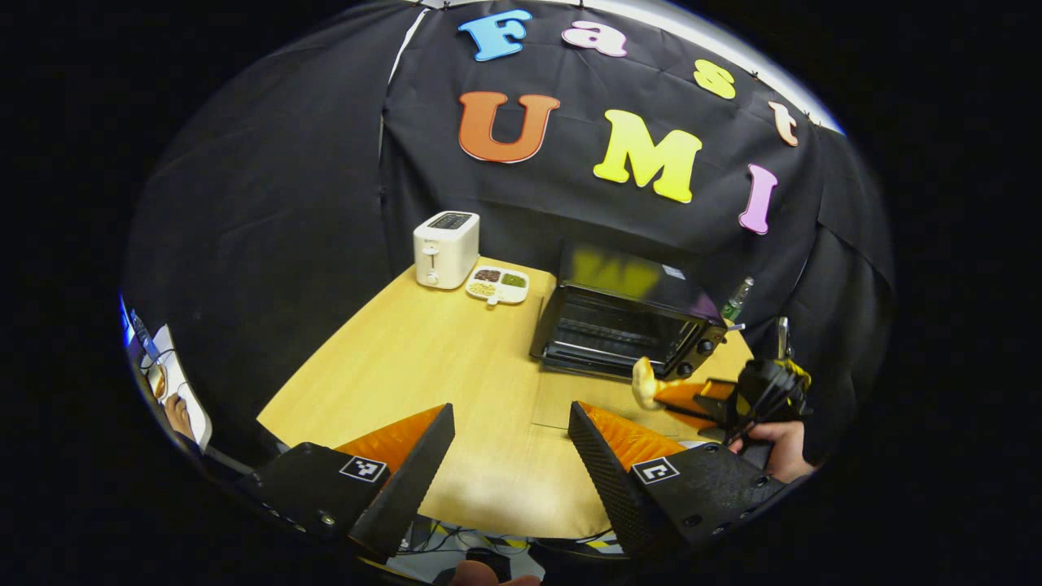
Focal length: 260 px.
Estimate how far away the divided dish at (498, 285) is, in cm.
62.3
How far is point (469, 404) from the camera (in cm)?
36.2
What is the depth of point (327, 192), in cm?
50.1
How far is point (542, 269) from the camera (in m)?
0.849
